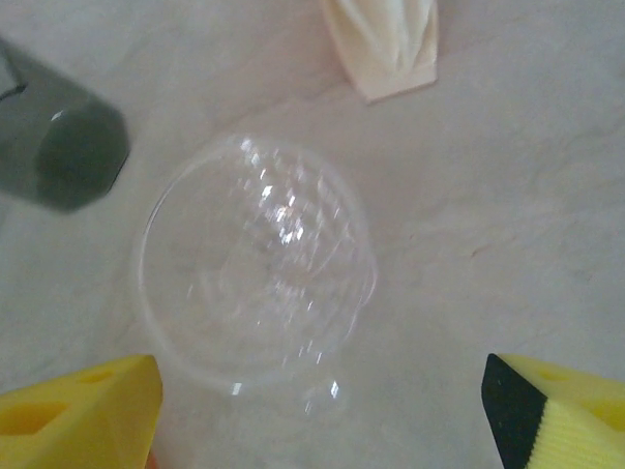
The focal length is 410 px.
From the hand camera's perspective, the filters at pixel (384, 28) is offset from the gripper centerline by 7.0 cm up.
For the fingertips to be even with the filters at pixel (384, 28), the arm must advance 18.5 cm.
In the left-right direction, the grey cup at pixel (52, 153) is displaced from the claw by 16.3 cm to the left.
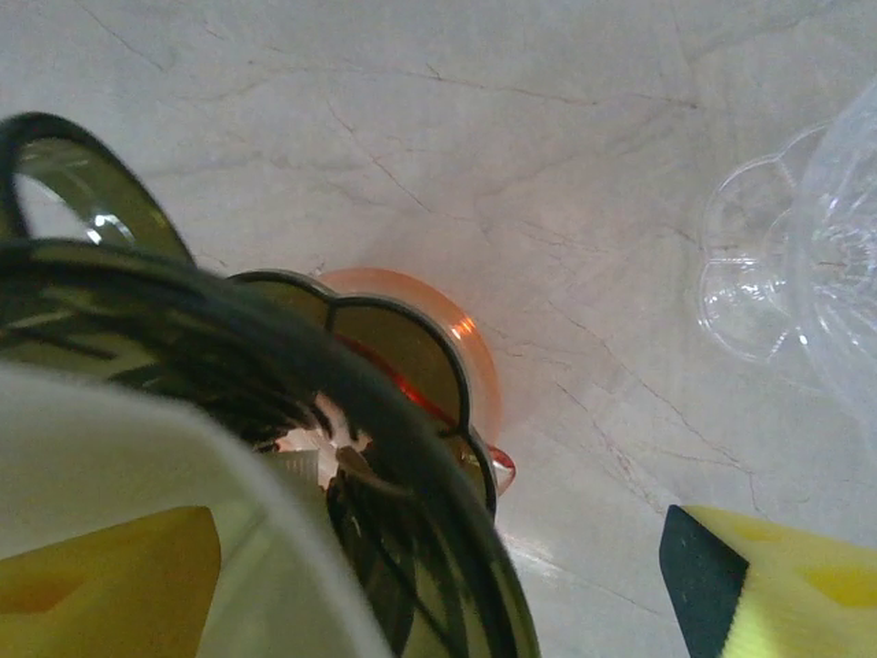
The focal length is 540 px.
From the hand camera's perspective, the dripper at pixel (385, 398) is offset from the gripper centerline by 4.2 cm up.
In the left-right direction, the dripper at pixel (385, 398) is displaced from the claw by 0.6 cm to the left.
